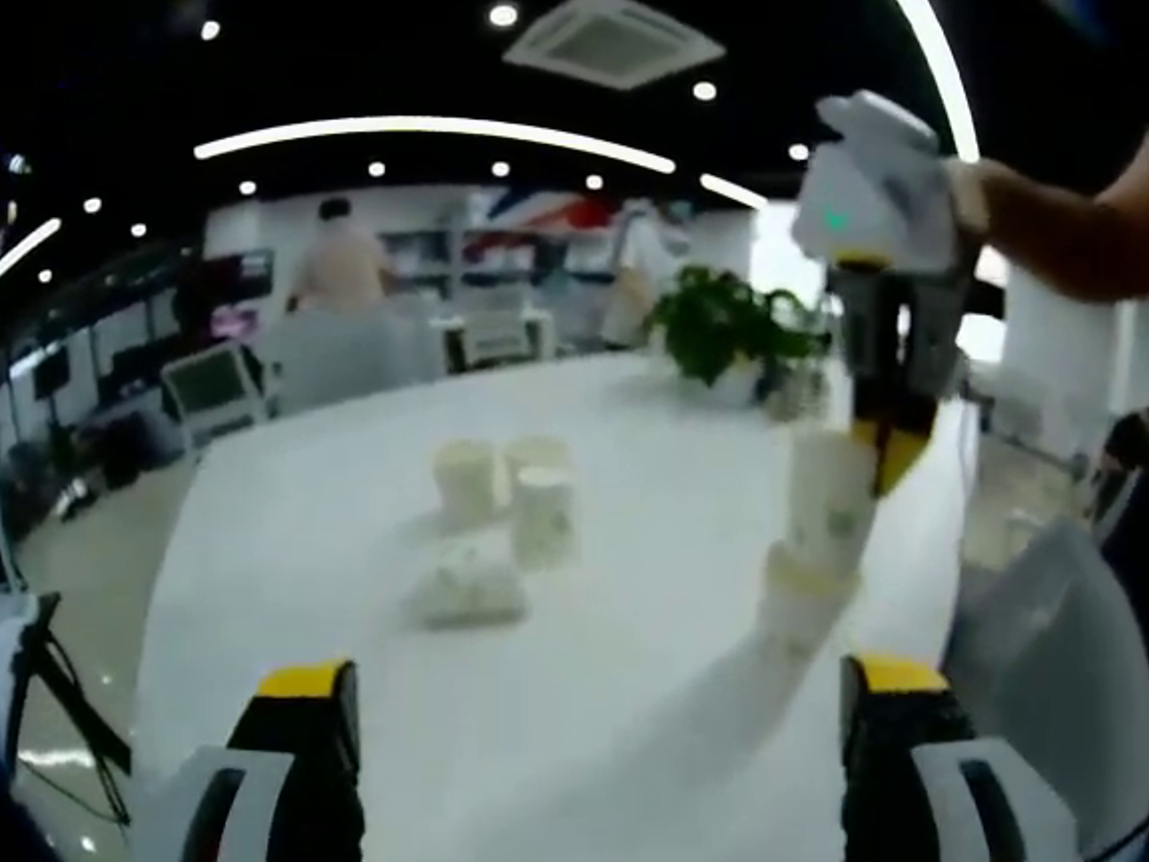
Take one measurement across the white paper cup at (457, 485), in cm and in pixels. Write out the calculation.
Real size: about 5.8 cm
Edges: (438, 486), (494, 484)
Size in the image = sqrt((494 - 438)^2 + (486 - 484)^2) = 56 px
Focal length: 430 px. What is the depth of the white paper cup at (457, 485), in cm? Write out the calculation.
Depth = focal length * real size / size in the image = 430 * 5.8 / 56 = 44.5 cm
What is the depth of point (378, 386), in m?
1.019
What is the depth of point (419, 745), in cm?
21.9
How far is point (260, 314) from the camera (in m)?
2.081
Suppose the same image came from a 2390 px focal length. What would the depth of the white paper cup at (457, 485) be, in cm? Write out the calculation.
Depth = focal length * real size / size in the image = 2390 * 5.8 / 56 = 247.5 cm
